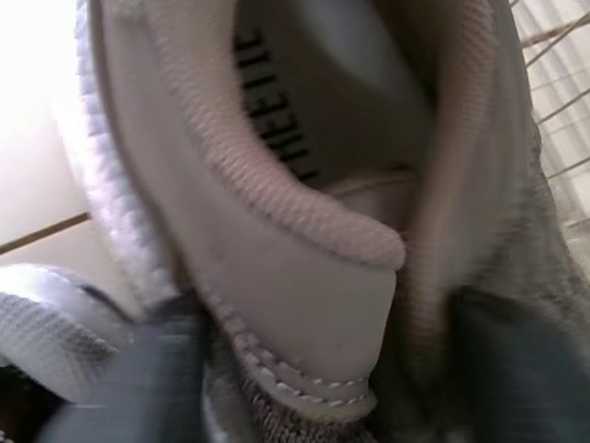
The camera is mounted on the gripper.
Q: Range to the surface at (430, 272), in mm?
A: 83 millimeters
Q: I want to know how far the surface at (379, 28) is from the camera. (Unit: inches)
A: 3.8 inches
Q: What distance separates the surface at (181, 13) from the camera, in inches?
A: 2.8 inches
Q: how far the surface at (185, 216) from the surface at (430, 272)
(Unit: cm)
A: 3.5 centimeters
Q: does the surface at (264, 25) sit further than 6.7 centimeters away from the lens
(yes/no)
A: Yes
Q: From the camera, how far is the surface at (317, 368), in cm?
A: 8.0 centimeters
